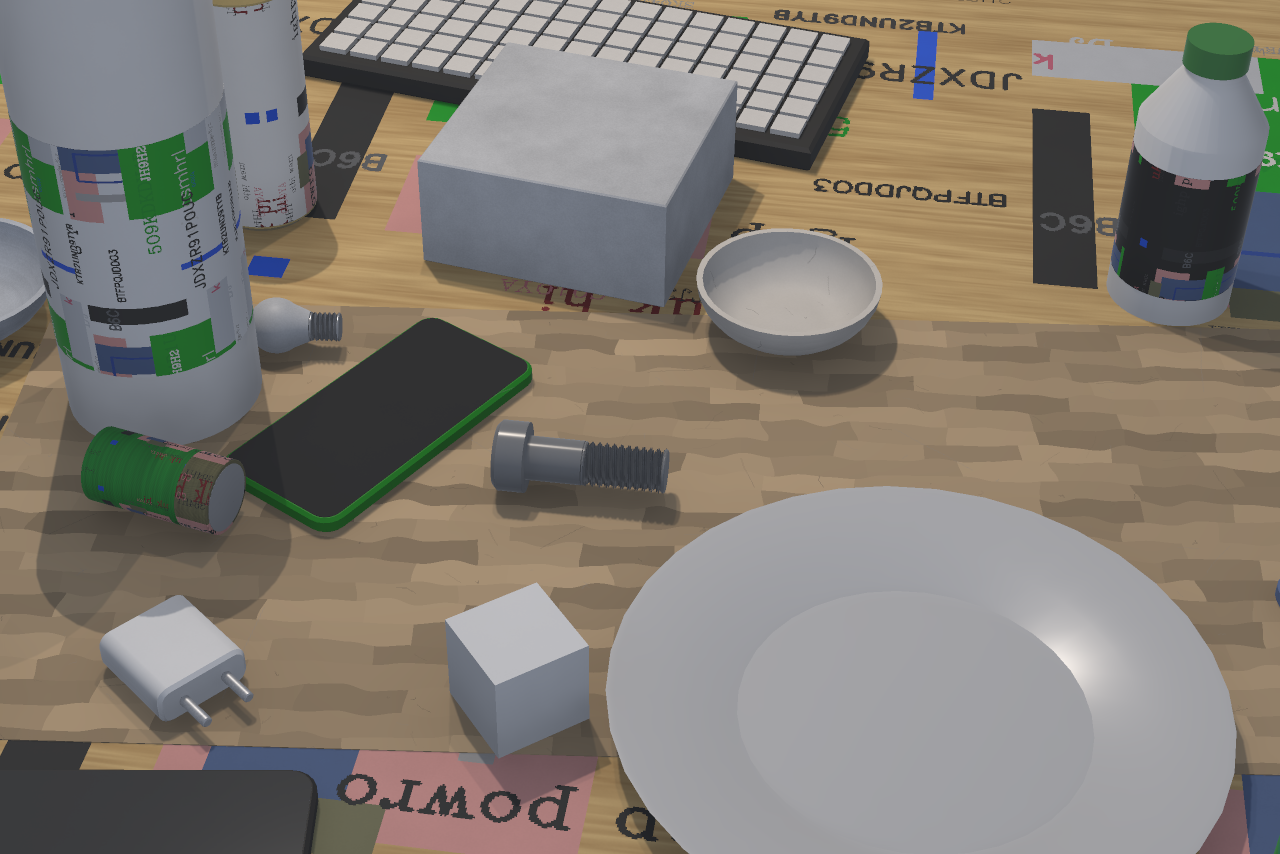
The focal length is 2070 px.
Is the keyboard seen at <471, 33> nearer to the point the photo was taken from than the battery seen at <163, 480>? Yes or no?
no

Is pixel <551, 36> nearer to the point the photo was taken from than the bottle seen at <1190, 184>? Yes or no?
no

Is pixel <1186, 670> nearer to the point the photo was taken from than the bowl seen at <788, 290>? Yes or no?
yes

Is pixel <564, 38> nearer to the point the photo was taken from than pixel <667, 665>? Yes or no?
no

Is pixel <690, 302> nearer to the point the photo was taken from than pixel <998, 791>? Yes or no?
no

What's the camera depth reading for pixel <219, 253>?
About 88.7 cm from the camera.

Any idea how far the bottle seen at <1190, 184> is from the bowl seen at <788, 290>?
I get 19.6 cm.

